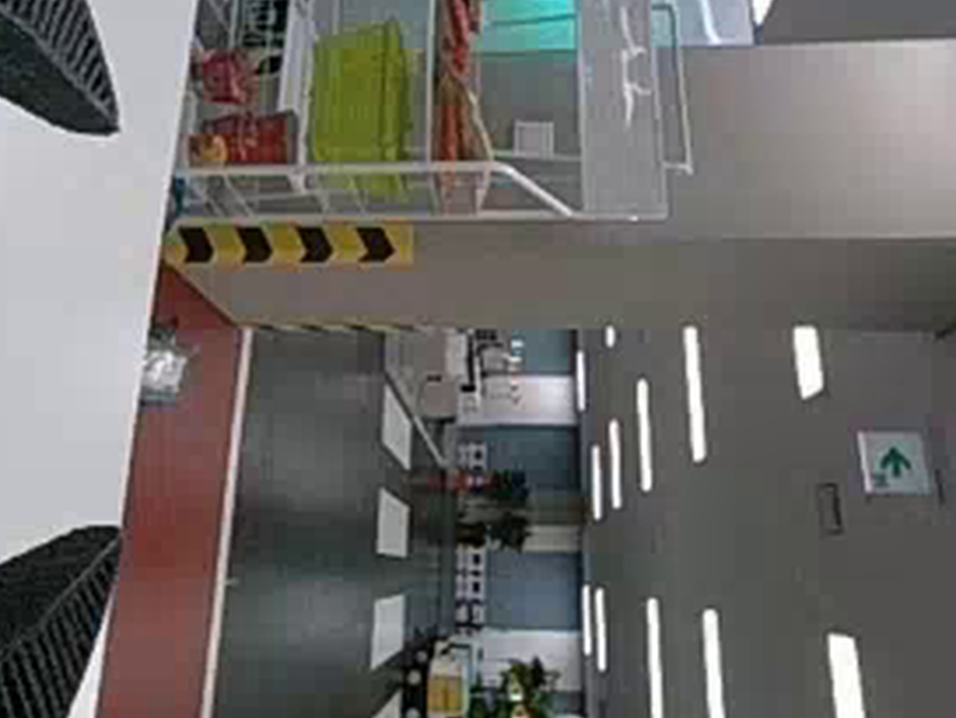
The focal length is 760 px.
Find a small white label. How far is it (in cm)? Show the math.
Position in the image: (894, 457)
Edges: (863, 464), (926, 464)
Span in the image = 926 - 863 = 63 px
True span ≈ 23.0 cm
Depth = focal length · true span / span in the image = 760 · 23.0 / 63 = 277.5 cm
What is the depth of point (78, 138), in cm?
49.0
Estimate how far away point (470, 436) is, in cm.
1234.8
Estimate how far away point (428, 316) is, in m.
2.908
